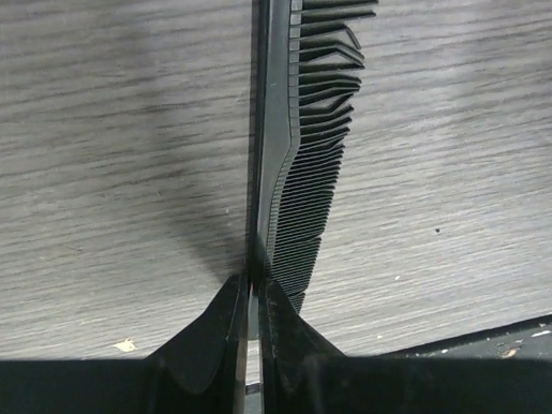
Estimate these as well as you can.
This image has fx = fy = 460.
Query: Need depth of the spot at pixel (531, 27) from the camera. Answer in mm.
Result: 112mm
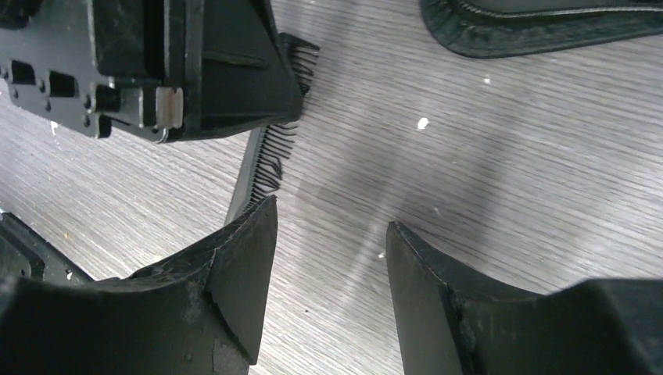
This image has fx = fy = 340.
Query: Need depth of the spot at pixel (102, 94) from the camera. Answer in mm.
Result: 71mm
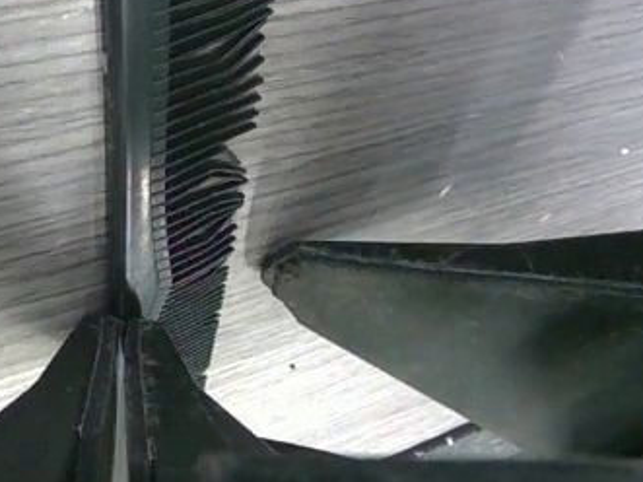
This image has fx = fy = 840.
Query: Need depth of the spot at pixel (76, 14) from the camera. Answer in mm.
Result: 98mm
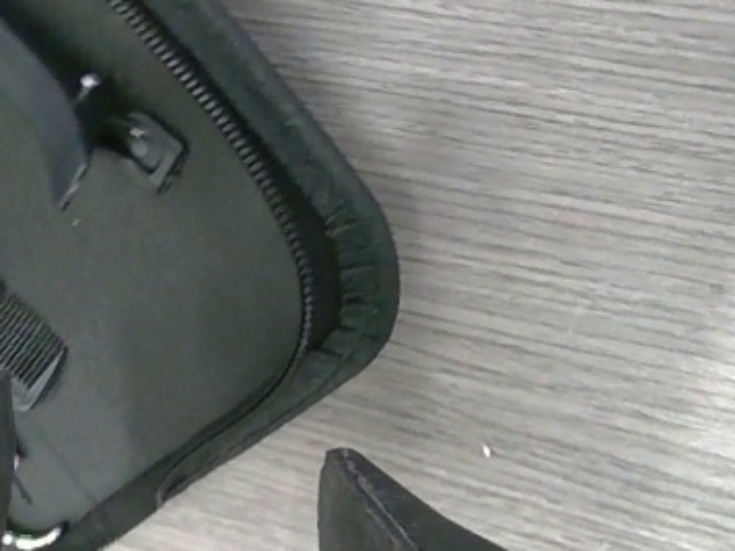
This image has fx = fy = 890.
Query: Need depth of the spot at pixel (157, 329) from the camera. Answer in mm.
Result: 188mm
